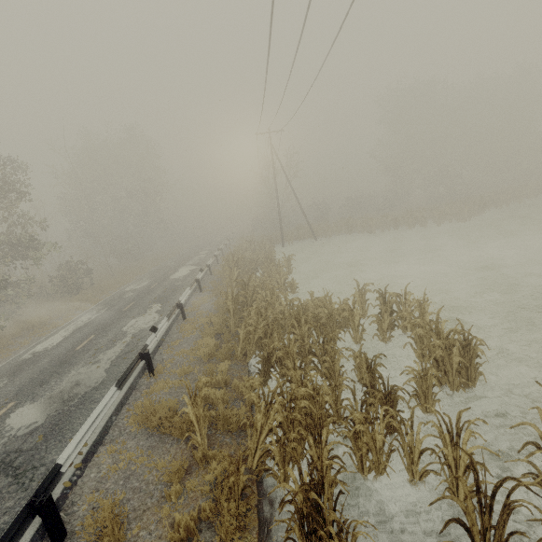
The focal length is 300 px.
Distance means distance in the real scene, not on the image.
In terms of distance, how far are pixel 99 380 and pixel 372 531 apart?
880cm

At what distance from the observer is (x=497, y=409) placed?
22.0 feet

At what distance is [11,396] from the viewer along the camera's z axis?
9544 mm

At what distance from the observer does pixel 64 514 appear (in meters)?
5.35

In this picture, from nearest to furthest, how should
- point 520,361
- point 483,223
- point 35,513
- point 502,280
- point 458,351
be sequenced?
point 35,513
point 458,351
point 520,361
point 502,280
point 483,223

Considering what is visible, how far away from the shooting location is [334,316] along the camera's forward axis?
10.2 metres

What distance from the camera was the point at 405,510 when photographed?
4.93 metres

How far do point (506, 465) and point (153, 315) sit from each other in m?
14.6

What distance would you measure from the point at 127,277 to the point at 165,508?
29.0 metres

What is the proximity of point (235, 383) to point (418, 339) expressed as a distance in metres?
5.15

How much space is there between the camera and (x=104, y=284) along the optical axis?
2733 cm

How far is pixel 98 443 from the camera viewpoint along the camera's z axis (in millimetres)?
6963

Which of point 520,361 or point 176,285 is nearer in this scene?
point 520,361

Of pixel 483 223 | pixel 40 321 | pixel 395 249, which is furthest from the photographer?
pixel 483 223

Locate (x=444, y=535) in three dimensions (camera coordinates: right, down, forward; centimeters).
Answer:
(252, 385, 451)

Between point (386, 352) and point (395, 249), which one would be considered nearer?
point (386, 352)

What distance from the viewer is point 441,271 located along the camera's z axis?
16.6 meters

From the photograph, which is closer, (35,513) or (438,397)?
(35,513)

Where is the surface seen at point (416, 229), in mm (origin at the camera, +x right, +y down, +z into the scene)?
(13956, -4062, 29183)

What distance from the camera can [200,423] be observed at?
20.0ft
